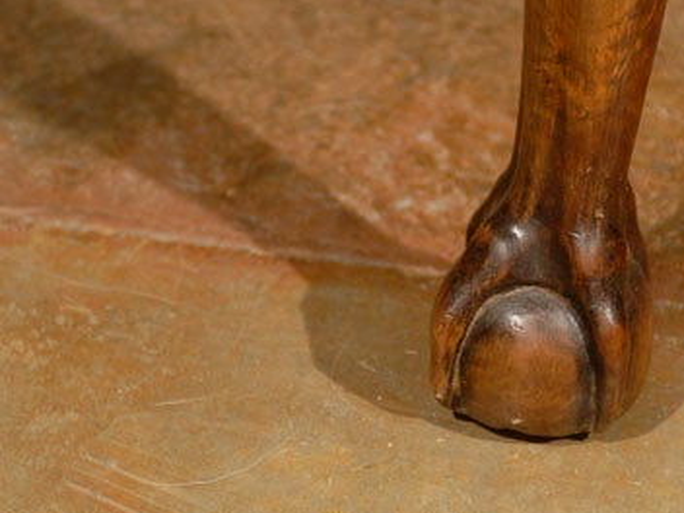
Q: Depth of the ball and claw foot from the viewer?
A. 946mm
B. 1388mm
A: A. 946mm
Q: What distance is pixel (18, 203) from the camera at?
A. 1090mm
B. 1665mm
A: A. 1090mm
Q: Is pixel (199, 401) nearer than 700mm to the camera or not?
A. No
B. Yes
A: A. No
